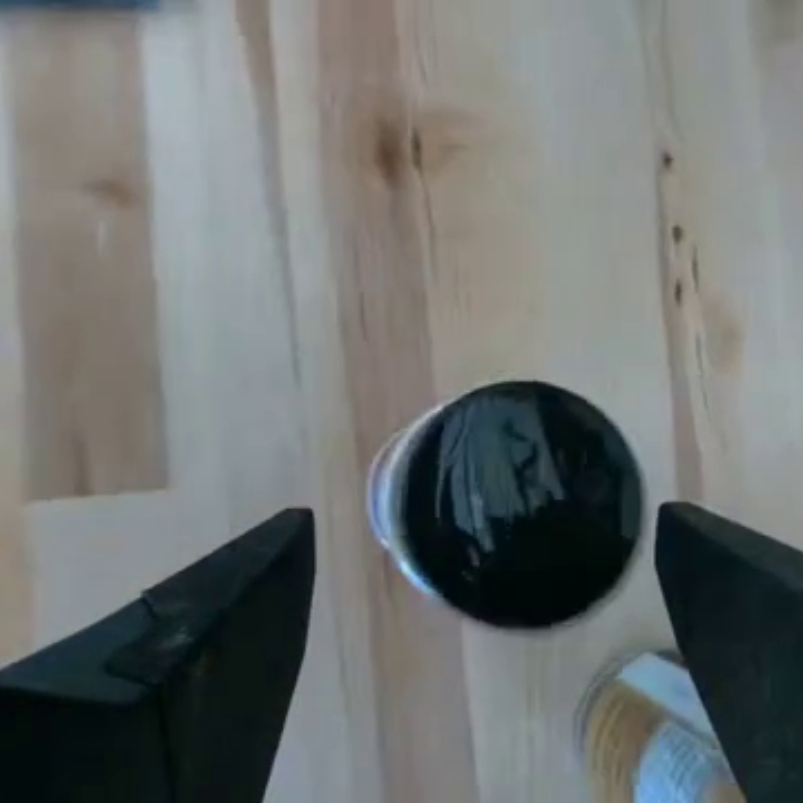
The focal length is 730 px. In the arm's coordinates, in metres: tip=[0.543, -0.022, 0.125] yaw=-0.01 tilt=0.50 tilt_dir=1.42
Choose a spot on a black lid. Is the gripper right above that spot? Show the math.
Black lid: pixel (525, 491)
Spot straight below the gripper: (466, 531)
Offset right in the picture ≈ 0.010 m
Offset up in the picture ≈ 0.007 m
Picture right, in the arm's axes = (cos(yaw), sin(yaw)) = (cos(-0.01), sin(-0.01)) = (1.000, -0.010)
Picture up, in the arm's axes = (-sin(yaw), cos(yaw)) = (0.010, 1.000)
Move = offset right × picture right + offset up × picture up = 0.010 × (1.000, -0.010) + 0.007 × (0.010, 1.000) = (0.010, 0.007) m
New position = tip + move = (0.543, -0.022) + (0.010, 0.007) = (0.553, -0.015) m
Distance to move = √(0.010² + 0.007²) = 0.012 m
Lined up (within 0.02 m)? 0.012 < 0.02, so yes
